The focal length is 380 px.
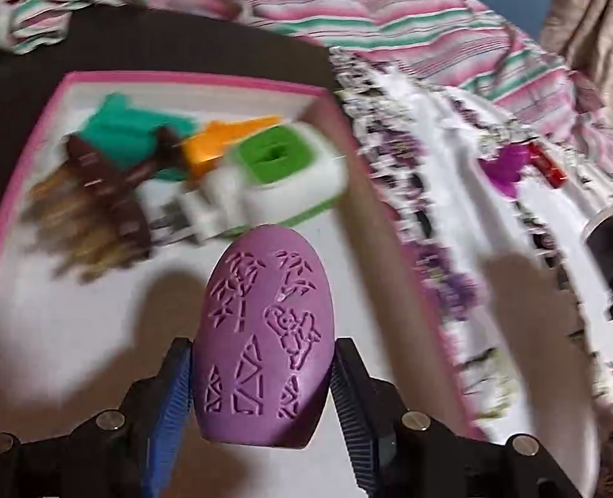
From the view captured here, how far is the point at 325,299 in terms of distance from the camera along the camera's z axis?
0.381 feet

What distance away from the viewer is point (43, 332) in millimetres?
129

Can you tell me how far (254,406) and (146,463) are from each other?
0.124 ft

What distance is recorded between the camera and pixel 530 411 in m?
0.177

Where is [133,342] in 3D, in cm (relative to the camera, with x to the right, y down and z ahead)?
(-7.0, 3.9, 14.2)

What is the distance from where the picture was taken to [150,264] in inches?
6.61

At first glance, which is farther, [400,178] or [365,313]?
[400,178]

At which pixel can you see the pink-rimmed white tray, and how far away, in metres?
(65,309), 0.139 metres

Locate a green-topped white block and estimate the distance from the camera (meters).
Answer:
(289,175), 0.170 meters

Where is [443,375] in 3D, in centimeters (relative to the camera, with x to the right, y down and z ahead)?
(6.0, 5.4, 15.2)

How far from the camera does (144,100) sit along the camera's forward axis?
233 mm

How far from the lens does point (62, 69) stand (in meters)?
0.245

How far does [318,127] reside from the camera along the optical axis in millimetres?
266

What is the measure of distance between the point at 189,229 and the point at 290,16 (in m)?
0.505

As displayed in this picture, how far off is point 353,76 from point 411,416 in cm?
36.7

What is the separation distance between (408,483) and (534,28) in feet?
4.166

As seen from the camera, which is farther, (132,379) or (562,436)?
(562,436)

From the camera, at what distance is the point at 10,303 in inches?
5.07

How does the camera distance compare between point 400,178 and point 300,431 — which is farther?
point 400,178
